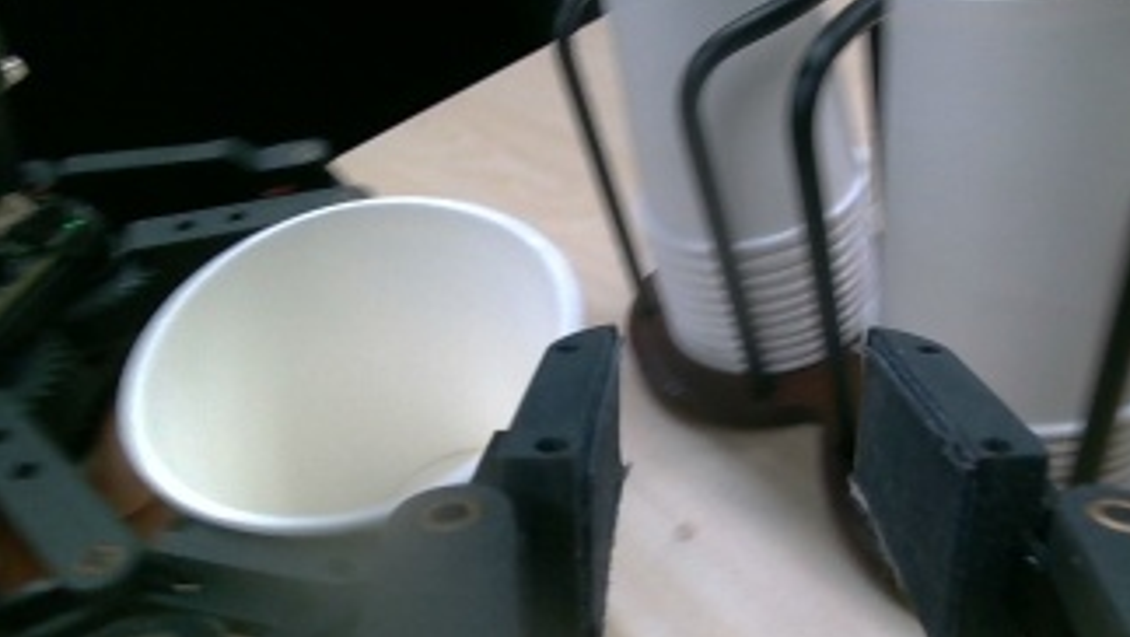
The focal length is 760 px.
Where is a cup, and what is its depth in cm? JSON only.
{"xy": [337, 379], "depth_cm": 16.5}
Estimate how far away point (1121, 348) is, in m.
0.128
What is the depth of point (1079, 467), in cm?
14.8
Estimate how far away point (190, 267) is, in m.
0.157
